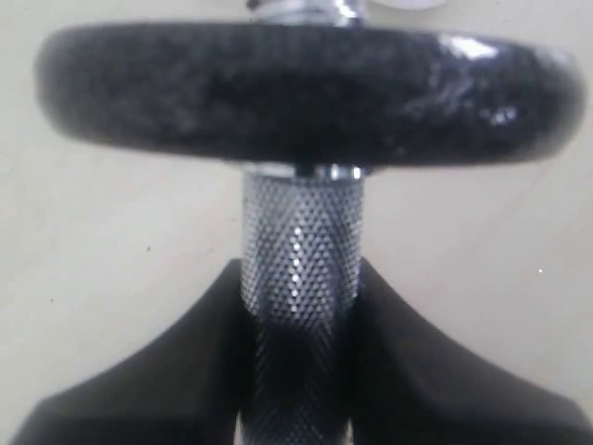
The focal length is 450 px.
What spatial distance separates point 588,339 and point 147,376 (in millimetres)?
198

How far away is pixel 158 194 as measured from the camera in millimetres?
226

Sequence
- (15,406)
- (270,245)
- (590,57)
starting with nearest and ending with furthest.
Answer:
(270,245), (15,406), (590,57)

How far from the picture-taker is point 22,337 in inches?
8.14

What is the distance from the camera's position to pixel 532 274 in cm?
20.6

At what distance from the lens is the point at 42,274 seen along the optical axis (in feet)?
0.707

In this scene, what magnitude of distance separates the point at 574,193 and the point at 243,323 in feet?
0.612

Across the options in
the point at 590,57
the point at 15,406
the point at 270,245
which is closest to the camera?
the point at 270,245

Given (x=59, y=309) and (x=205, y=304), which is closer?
(x=205, y=304)

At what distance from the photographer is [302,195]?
0.090 meters

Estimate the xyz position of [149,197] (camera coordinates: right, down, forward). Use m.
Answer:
(-0.071, -0.002, 0.225)

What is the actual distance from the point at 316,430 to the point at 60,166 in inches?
7.56

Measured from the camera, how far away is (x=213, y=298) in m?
0.101

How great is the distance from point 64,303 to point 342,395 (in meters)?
0.158

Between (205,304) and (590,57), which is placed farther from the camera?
(590,57)

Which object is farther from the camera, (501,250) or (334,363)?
(501,250)

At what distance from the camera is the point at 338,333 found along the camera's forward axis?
100 millimetres

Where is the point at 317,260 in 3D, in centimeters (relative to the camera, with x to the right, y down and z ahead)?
(0.5, 1.2, 9.4)

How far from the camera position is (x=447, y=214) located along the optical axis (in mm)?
216

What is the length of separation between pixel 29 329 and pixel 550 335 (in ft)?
0.754

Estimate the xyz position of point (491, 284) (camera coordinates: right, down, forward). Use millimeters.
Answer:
(88, 37, 205)

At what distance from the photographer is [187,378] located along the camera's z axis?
0.068m

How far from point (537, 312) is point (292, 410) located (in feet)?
0.479
